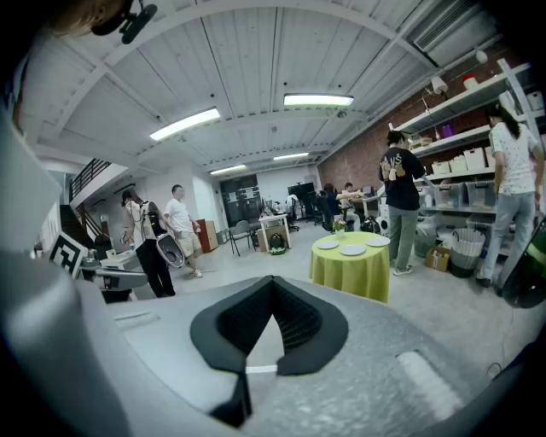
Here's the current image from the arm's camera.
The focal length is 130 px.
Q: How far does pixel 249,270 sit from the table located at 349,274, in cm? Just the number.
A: 175
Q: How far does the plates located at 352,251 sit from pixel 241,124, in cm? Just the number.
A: 267
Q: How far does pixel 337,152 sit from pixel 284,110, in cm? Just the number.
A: 279
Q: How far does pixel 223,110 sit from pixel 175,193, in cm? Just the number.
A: 169
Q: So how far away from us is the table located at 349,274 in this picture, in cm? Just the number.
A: 59
